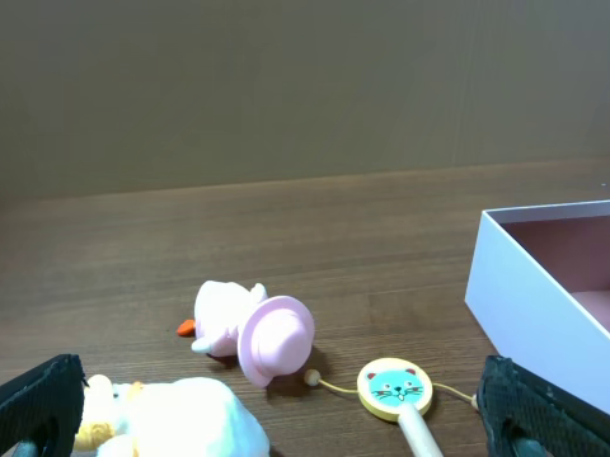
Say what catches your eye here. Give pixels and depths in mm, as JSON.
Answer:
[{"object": "duck", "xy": [225, 316], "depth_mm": 310}]

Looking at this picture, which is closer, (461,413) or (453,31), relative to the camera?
(461,413)

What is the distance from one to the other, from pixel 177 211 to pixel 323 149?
0.227m

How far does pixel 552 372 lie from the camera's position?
263mm

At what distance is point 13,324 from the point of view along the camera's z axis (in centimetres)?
36.8

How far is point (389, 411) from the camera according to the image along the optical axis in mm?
268

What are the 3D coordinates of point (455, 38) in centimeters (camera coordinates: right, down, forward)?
(19.5, -24.7, 54.5)

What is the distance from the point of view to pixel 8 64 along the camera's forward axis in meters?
0.512

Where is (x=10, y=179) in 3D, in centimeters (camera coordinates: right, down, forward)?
(-43.9, -7.3, 58.8)

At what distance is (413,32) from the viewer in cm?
53.6

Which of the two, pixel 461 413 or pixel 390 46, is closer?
pixel 461 413

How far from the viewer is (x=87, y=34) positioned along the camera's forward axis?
503mm

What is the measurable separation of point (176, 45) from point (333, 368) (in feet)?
1.444

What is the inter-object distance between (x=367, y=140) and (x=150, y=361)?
1.394ft

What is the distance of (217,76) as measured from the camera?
543mm

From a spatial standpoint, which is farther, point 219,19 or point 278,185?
point 278,185

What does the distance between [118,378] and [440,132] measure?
51.9cm

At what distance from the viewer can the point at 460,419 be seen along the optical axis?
273mm
